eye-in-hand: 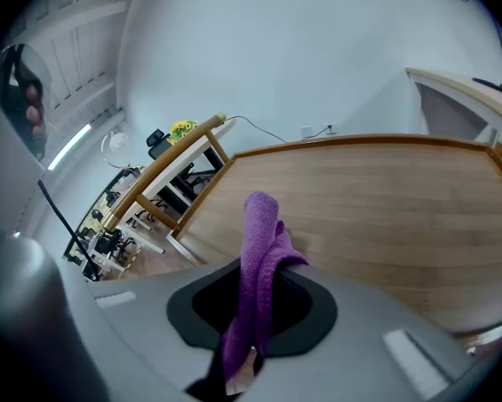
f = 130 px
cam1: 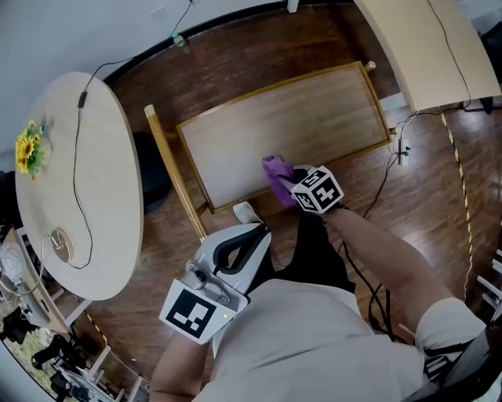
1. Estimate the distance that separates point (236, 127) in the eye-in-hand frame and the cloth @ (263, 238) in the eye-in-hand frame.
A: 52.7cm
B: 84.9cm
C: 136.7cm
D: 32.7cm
C: 136.7cm
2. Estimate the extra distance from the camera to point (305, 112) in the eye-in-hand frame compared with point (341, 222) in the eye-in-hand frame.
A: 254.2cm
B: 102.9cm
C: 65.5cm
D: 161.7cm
C: 65.5cm
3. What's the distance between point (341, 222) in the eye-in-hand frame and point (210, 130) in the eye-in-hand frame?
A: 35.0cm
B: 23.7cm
A: 35.0cm
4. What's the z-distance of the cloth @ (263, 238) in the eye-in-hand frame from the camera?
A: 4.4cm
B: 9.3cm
B: 9.3cm
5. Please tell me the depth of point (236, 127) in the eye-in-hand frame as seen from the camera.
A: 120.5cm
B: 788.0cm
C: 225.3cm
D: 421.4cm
A: 120.5cm
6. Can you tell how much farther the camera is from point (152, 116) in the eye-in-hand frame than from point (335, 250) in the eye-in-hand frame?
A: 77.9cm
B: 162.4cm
B: 162.4cm
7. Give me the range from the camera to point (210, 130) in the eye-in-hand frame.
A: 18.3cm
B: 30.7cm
B: 30.7cm
